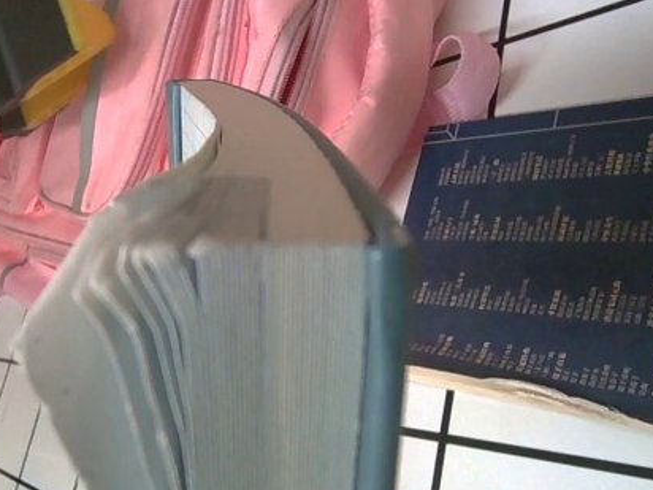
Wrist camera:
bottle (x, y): no bottle in this image
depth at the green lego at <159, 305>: not in view
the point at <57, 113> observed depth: 16.1 in
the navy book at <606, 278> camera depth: 9.7 in
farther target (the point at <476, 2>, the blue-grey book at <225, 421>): the point at <476, 2>
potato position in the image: potato not visible
